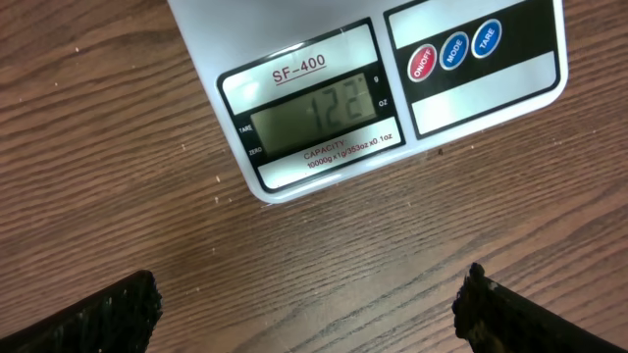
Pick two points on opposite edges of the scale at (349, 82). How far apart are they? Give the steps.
True size ≈ 15.2 cm
Edges: (211, 101), (551, 101)
Size in pixels = 551 - 211 = 340 px
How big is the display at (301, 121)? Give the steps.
True size ≈ 5.1 cm
Edges: (260, 137), (370, 95)
Size in pixels = sqrt((370 - 260)^2 + (137 - 95)^2) = 118 px
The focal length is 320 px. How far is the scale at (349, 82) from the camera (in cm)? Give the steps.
Distance from the camera = focal length * true size / size in pixels = 320 * 15.2 / 340 = 14.3 cm
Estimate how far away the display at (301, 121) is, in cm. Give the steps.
Distance from the camera = focal length * true size / size in pixels = 320 * 5.1 / 118 = 13.8 cm
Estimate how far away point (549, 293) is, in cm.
17.8
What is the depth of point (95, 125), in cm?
15.3
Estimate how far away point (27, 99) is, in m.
0.150
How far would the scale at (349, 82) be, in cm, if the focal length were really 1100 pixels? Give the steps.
Distance from the camera = focal length * true size / size in pixels = 1100 * 15.2 / 340 = 49.2 cm
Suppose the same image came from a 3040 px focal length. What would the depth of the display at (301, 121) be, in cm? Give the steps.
Distance from the camera = focal length * true size / size in pixels = 3040 * 5.1 / 118 = 131.4 cm
